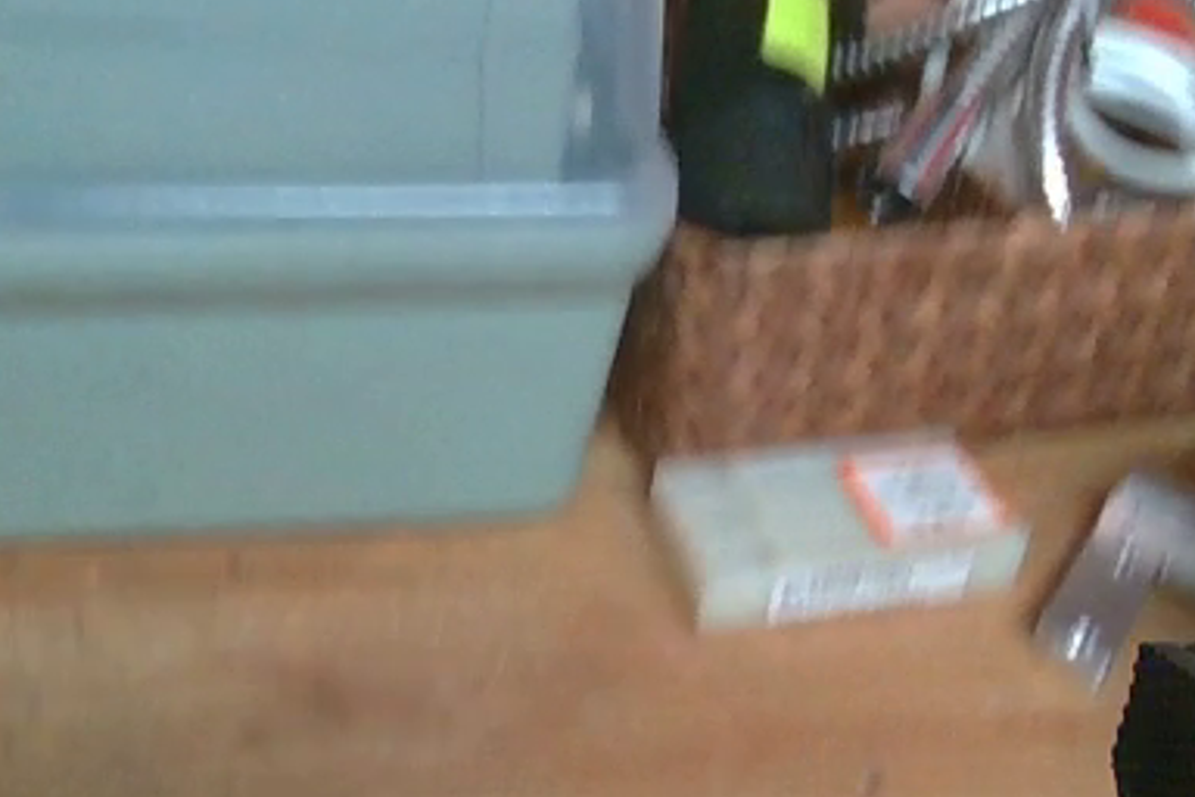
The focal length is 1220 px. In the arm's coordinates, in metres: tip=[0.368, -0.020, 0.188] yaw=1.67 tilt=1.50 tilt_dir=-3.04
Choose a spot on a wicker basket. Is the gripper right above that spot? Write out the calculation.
Wicker basket: pixel (966, 325)
Going straight down, the gripper lands: below the picture
Gap right in the picture ≈ 0.130 m
Gap up in the picture ≈ 0.239 m
Picture right, in the arm's axes = (cos(yaw), sin(yaw)) = (cos(1.67), sin(1.67)) = (-0.099, 0.995)
Picture up, in the arm's axes = (-sin(yaw), cos(yaw)) = (-0.995, -0.099)
Move = gap right × picture right + gap up × picture up = 0.130 × (-0.099, 0.995) + 0.239 × (-0.995, -0.099) = (-0.251, 0.106) m
Target = tip + move = (0.368, -0.020) + (-0.251, 0.106) = (0.117, 0.086) m
Length of the move = √((-0.251)² + 0.106²) = 0.272 m
Lined up (within 0.02 m)? 0.272 ≥ 0.02, so no
